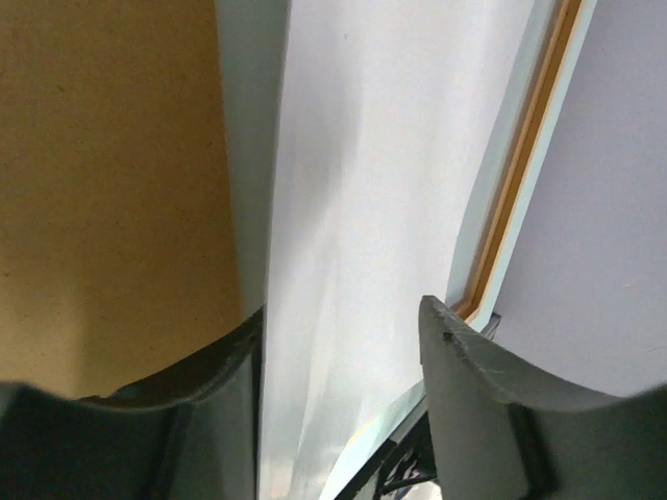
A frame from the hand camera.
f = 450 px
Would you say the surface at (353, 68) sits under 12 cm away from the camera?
no
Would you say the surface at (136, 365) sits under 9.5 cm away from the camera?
no
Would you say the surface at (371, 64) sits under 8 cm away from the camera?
no
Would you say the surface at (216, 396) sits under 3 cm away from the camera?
no
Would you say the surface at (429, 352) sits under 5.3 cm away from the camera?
no
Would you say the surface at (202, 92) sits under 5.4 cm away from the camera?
no
